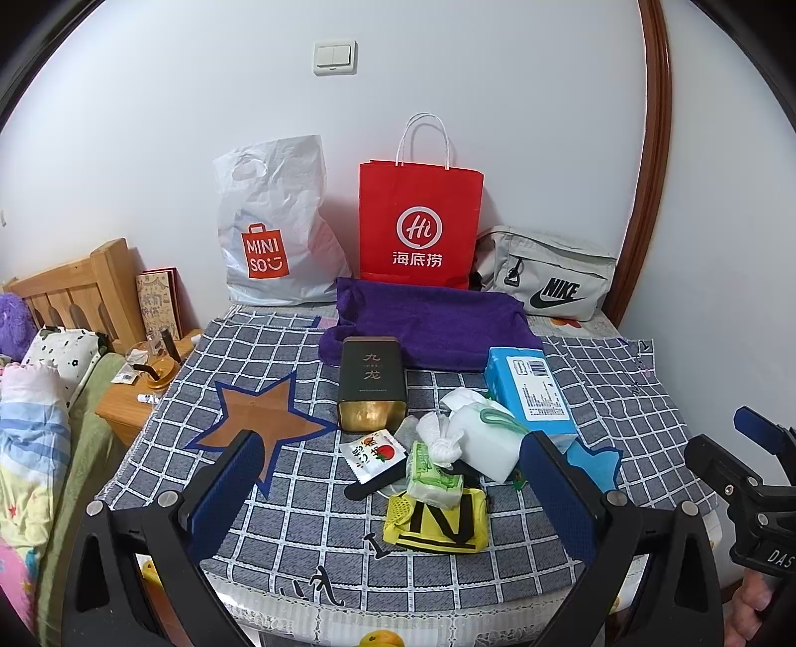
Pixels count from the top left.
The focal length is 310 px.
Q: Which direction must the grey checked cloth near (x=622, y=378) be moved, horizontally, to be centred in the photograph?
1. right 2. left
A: 2
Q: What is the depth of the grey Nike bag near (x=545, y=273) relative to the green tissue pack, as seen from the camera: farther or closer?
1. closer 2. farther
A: 2
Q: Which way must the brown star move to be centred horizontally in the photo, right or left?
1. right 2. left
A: 1
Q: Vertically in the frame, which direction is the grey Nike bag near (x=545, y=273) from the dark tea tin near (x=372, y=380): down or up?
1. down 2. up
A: 2
